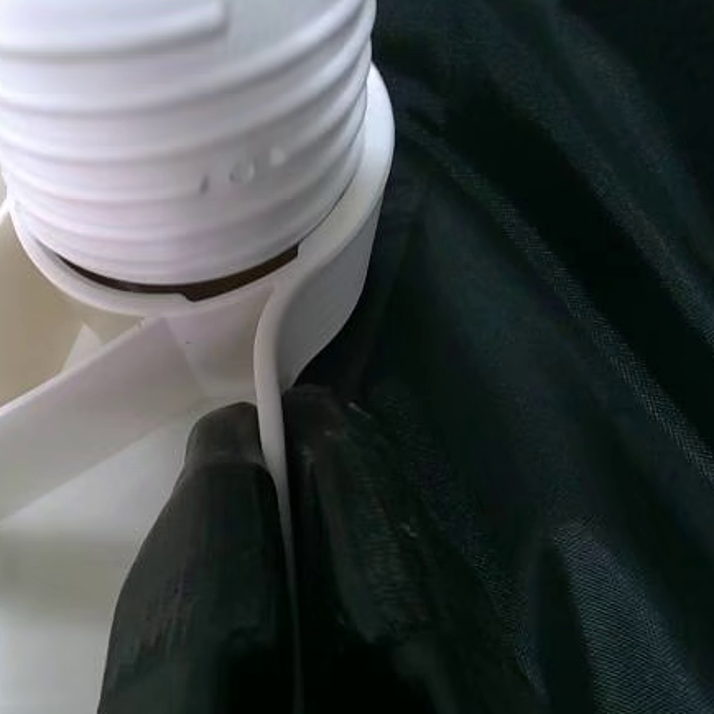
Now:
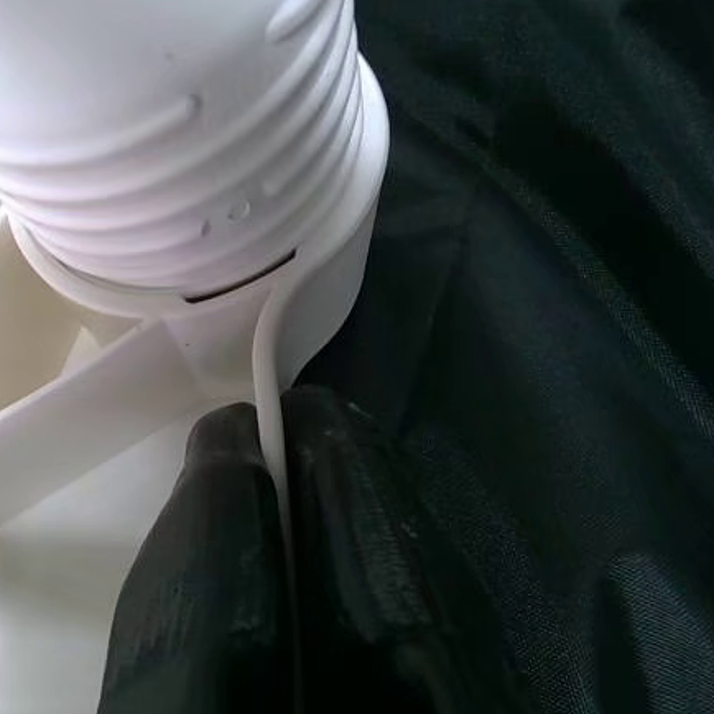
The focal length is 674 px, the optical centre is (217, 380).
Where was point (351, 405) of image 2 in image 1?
on the gripper
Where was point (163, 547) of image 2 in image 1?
on the gripper
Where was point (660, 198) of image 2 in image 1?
[599, 182]
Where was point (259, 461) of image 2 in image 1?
on the gripper
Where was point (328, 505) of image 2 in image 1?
on the gripper
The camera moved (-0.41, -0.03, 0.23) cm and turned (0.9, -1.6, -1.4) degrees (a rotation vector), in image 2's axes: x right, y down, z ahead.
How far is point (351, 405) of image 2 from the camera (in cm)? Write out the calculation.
Match in image 1: it moves with the camera, so can't triangulate
Estimated depth: about 8.4 cm
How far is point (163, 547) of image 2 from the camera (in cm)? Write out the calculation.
Match in image 1: it moves with the camera, so can't triangulate
Estimated depth: about 6.4 cm
